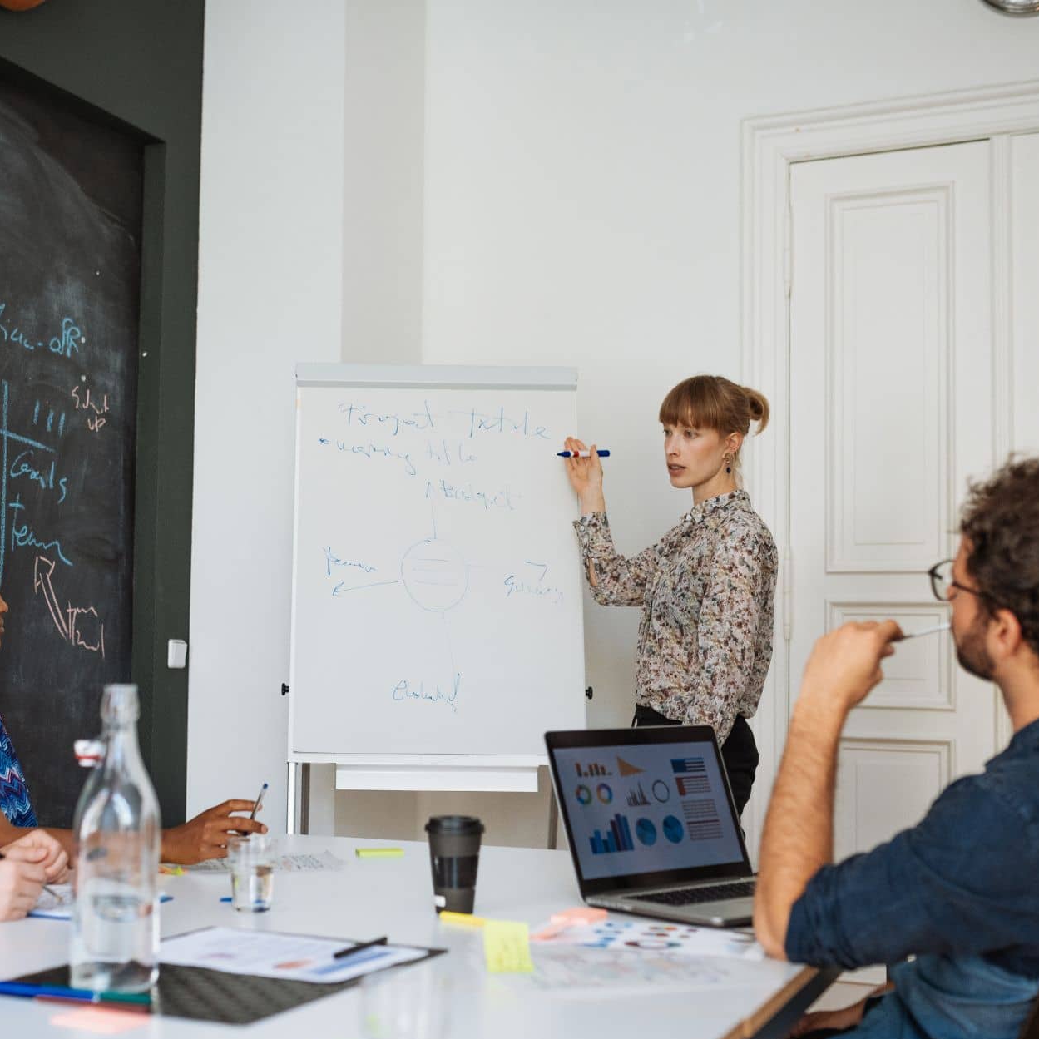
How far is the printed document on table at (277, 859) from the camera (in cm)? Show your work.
Edges: (188, 866), (343, 862)
Physical size: about 23.9 cm
Size in pixels = sqrt((343 - 188)^2 + (866 - 862)^2) = 155 px
Focal length: about 1370 px
Depth = focal length * physical size / size in pixels = 1370 * 23.9 / 155 = 211.2 cm
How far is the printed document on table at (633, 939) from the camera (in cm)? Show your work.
Edges: (532, 931), (760, 950)
Physical size: about 25.8 cm
Size in pixels = sqrt((760 - 532)^2 + (950 - 931)^2) = 229 px
Depth = focal length * physical size / size in pixels = 1370 * 25.8 / 229 = 154.3 cm
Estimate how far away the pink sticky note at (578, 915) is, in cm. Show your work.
Edges: (548, 919), (608, 912)
Physical size: about 7.2 cm
Size in pixels = sqrt((608 - 548)^2 + (919 - 912)^2) = 60 px
Depth = focal length * physical size / size in pixels = 1370 * 7.2 / 60 = 164.4 cm
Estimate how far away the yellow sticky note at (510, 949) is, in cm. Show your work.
Edges: (507, 920), (507, 973)
Physical size: about 5.3 cm
Size in pixels = 973 - 920 = 53 px
Depth = focal length * physical size / size in pixels = 1370 * 5.3 / 53 = 137.0 cm
